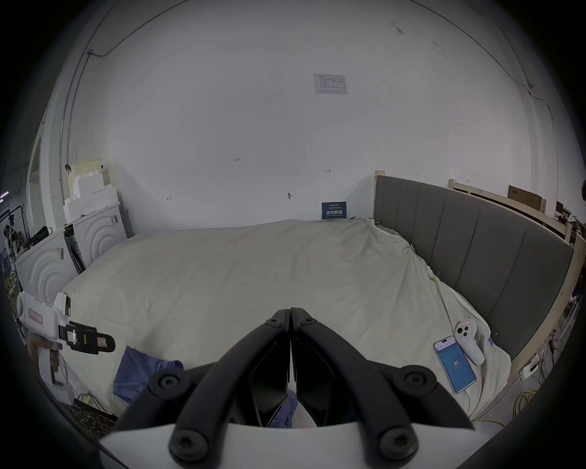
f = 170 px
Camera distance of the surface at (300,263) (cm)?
About 66.2cm
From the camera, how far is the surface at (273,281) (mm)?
About 577mm
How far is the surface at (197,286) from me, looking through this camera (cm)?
About 54.4cm
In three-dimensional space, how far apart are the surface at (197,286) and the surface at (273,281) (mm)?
About 277mm
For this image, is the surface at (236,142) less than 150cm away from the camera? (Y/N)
Y
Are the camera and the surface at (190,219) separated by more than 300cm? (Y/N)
N
